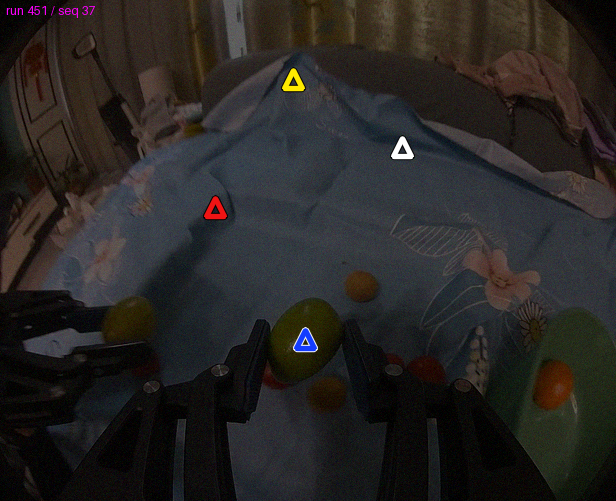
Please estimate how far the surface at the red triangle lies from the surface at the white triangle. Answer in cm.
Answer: They're about 36.3 cm apart.
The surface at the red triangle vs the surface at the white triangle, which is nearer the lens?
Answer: It's the surface at the red triangle.
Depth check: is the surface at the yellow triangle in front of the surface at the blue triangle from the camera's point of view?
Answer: no
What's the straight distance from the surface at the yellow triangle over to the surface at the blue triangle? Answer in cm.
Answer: It comes to 50.6 cm.
